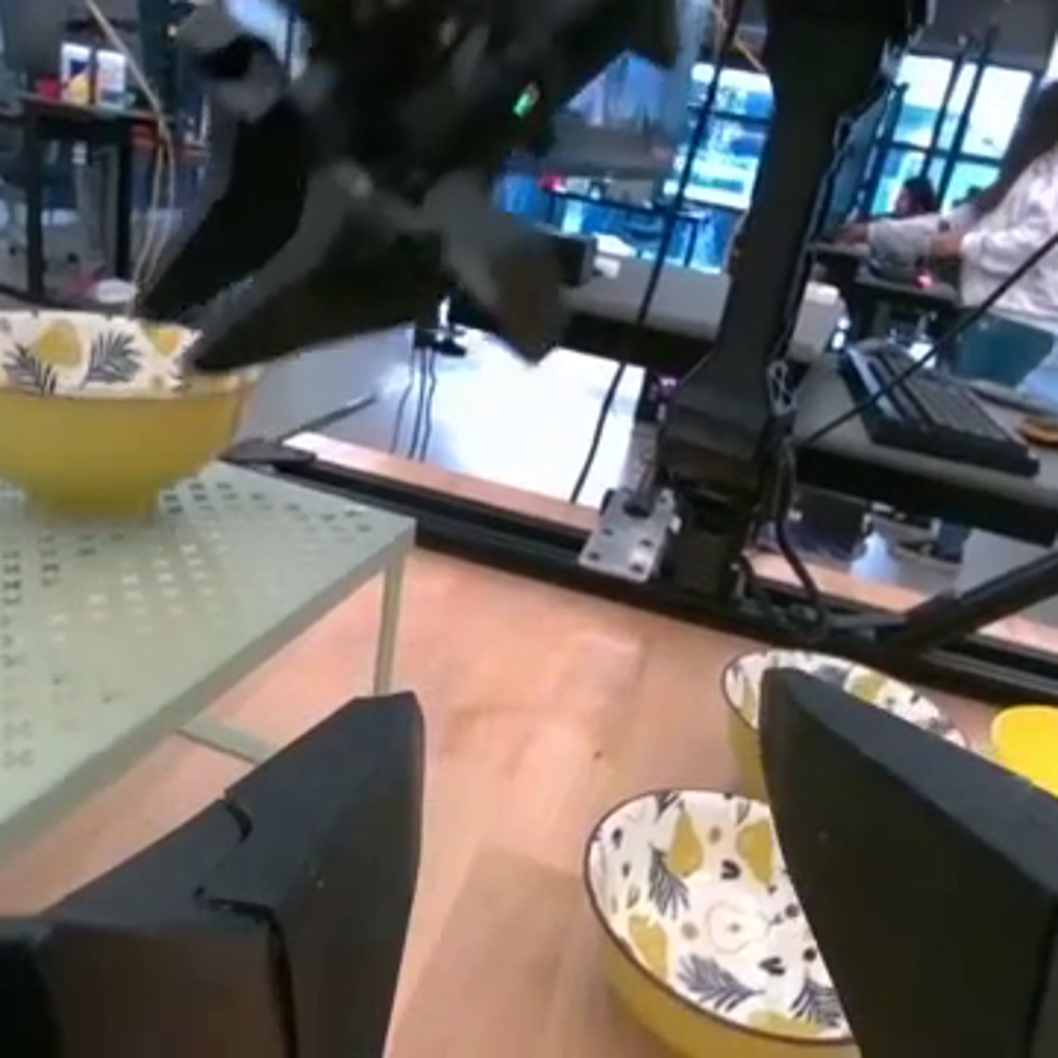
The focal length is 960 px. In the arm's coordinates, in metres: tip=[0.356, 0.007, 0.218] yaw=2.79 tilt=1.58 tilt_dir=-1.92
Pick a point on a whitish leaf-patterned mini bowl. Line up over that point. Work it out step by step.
Whitish leaf-patterned mini bowl: pixel (83, 398)
Spot straight below the gripper: below the picture
Offset right in the picture: about -0.136 m
Offset up in the picture: about 0.195 m
Picture right, in the arm's axes = (cos(yaw), sin(yaw)) = (cos(2.79), sin(2.79)) = (-0.939, 0.344)
Picture up, in the arm's axes = (-sin(yaw), cos(yaw)) = (-0.344, -0.939)
Move = offset right * picture right + offset up * picture up = -0.136 * (-0.939, 0.344) + 0.195 * (-0.344, -0.939) = (0.061, -0.230) m
New position = tip + move = (0.356, 0.007) + (0.061, -0.230) = (0.417, -0.223) m
Distance to move = sqrt(0.061^2 + (-0.230)^2) = 0.238 m
Lined up already (within 0.02 m)? 0.238 >= 0.02, so no
